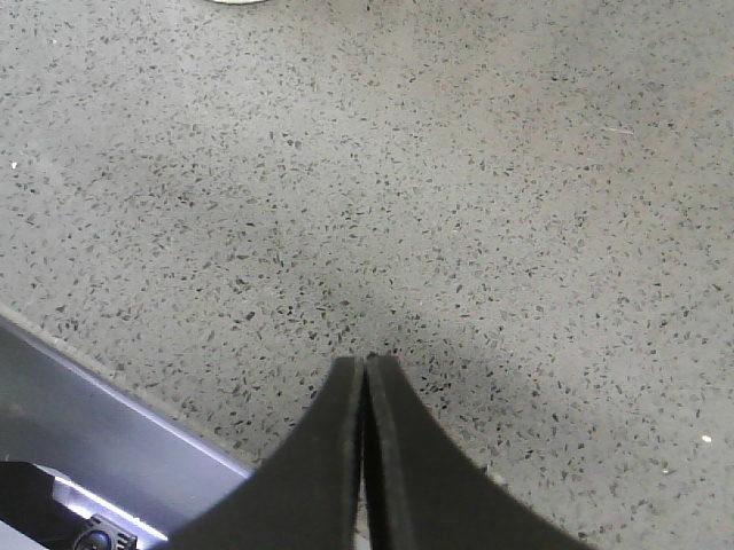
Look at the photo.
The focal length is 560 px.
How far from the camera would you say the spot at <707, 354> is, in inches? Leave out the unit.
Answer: 8.7
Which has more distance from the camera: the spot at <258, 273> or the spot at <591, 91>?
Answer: spot at <591, 91>
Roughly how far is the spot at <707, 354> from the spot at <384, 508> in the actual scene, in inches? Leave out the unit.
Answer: 7.9
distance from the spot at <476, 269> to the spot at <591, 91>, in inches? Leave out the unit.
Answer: 4.7
